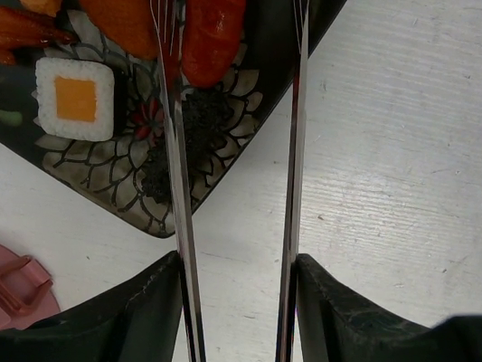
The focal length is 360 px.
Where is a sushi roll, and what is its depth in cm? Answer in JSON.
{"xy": [74, 88], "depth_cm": 18.2}
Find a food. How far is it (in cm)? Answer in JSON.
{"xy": [213, 27], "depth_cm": 15.4}
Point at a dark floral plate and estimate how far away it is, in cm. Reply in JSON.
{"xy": [120, 174], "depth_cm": 21.6}
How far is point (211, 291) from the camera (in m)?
0.26
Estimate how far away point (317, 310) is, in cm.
9.3
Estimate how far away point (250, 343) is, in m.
0.28
